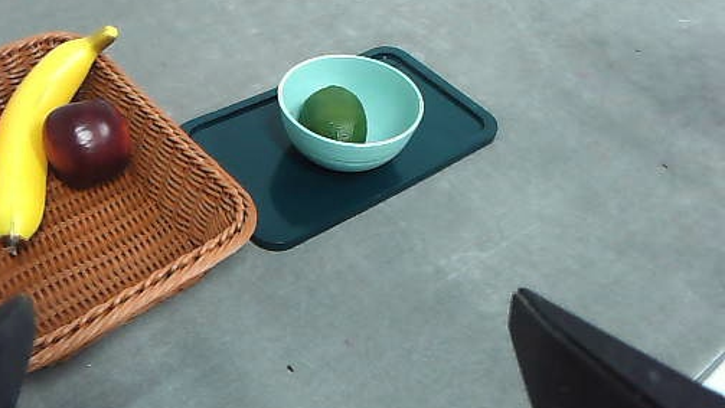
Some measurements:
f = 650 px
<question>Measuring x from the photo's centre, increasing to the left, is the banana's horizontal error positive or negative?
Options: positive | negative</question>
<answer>positive</answer>
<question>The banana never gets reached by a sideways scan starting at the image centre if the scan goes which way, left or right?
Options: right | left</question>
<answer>right</answer>
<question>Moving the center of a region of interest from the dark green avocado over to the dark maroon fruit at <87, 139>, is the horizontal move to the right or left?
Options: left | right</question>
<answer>left</answer>
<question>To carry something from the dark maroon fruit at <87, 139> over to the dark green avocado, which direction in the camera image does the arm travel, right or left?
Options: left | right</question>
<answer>right</answer>
